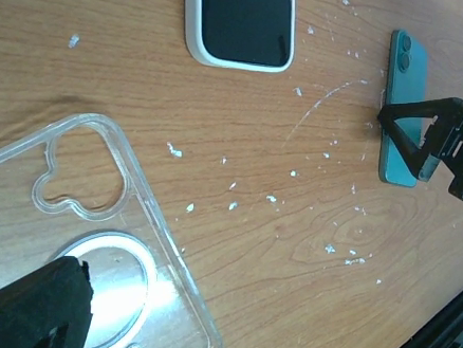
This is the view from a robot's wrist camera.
remaining gripper advance to the case at (x=152, y=332)	0.067 m
L/R of the case at (x=152, y=332) w.r.t. gripper	left
lateral correction for the teal phone at (x=406, y=76)	right by 0.118 m
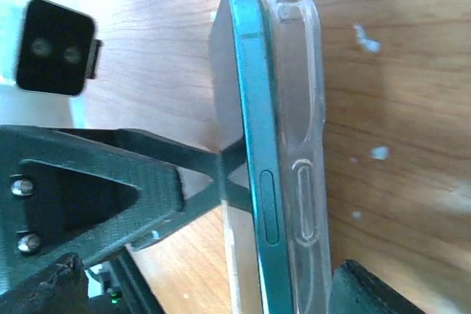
remaining gripper advance to the phone at (x=264, y=35)	0.031 m
L/R of the phone at (x=264, y=35) w.r.t. gripper	right
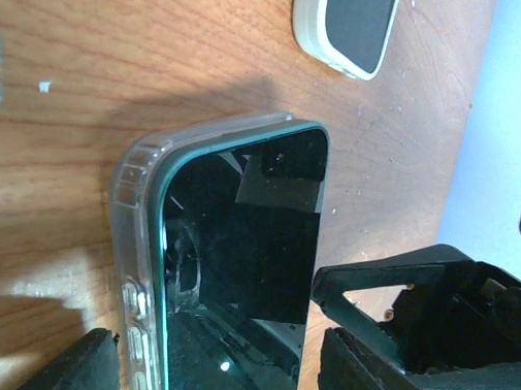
remaining gripper advance to the case at (x=144, y=172)	0.006 m
L/R of the case at (x=144, y=172) w.r.t. gripper	left
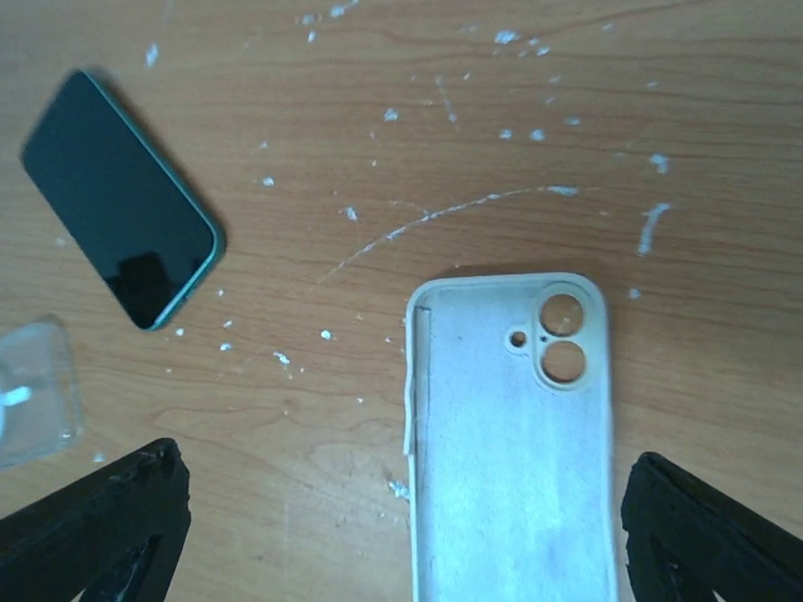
remaining gripper advance to the phone at (x=132, y=213)	0.176 m
L/R of the phone at (x=132, y=213) w.r.t. gripper	left
